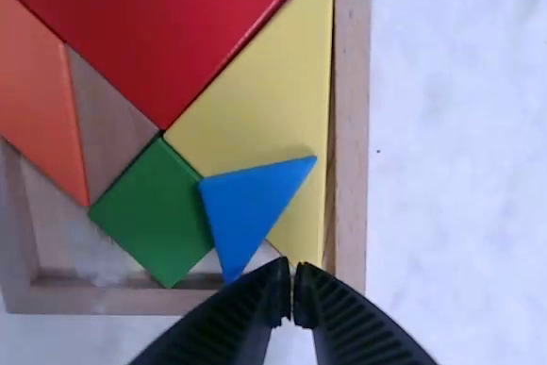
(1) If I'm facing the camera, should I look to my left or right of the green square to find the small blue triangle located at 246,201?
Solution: left
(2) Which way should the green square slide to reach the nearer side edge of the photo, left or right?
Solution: left
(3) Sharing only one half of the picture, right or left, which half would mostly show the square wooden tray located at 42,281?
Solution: left
